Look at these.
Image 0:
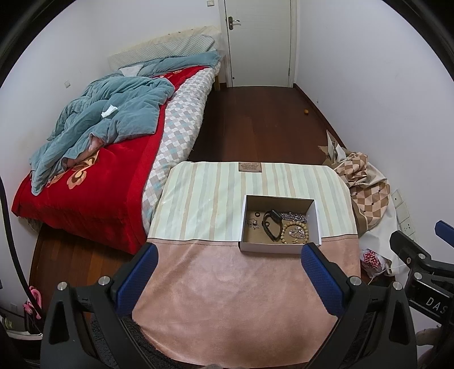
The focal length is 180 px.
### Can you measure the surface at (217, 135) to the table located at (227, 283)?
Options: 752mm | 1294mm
1294mm

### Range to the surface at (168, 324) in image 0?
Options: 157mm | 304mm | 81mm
304mm

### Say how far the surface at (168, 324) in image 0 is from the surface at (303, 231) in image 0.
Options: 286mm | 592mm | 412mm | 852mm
412mm

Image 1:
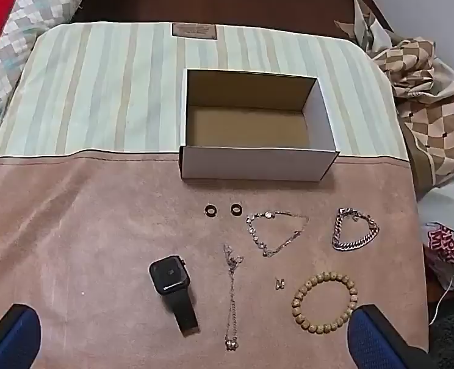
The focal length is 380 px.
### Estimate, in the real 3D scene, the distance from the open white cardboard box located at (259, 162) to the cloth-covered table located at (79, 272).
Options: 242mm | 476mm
242mm

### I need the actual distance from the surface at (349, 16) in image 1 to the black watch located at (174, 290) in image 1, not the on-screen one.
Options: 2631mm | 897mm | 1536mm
1536mm

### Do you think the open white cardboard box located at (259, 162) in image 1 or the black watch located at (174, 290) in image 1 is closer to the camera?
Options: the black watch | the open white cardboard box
the black watch

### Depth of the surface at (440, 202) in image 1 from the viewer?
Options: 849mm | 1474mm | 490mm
849mm

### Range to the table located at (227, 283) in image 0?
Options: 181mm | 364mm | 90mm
364mm

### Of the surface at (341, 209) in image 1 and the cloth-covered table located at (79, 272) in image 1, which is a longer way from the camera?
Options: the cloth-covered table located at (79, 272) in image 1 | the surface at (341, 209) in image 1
the surface at (341, 209) in image 1

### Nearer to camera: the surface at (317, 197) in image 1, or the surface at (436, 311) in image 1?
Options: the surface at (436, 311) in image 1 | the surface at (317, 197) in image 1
the surface at (317, 197) in image 1

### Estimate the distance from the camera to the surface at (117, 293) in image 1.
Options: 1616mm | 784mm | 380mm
380mm

